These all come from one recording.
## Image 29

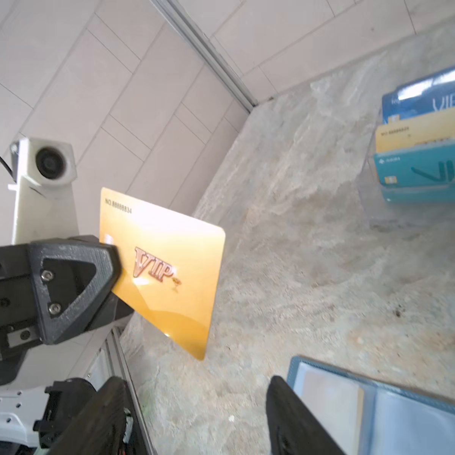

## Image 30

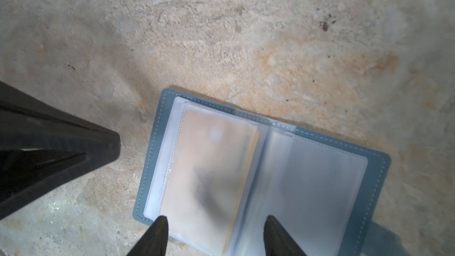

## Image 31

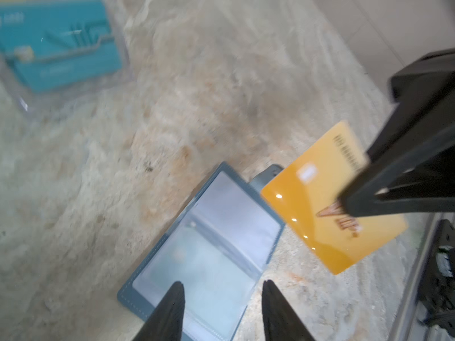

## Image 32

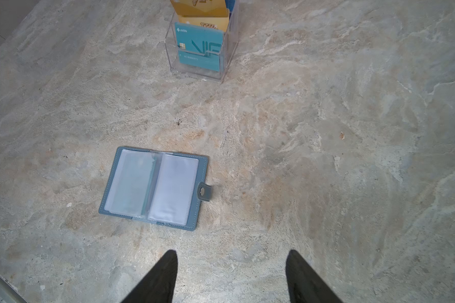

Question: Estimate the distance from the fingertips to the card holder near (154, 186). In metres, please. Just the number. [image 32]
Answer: 0.199

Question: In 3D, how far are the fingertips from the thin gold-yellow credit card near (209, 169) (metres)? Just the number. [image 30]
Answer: 0.038

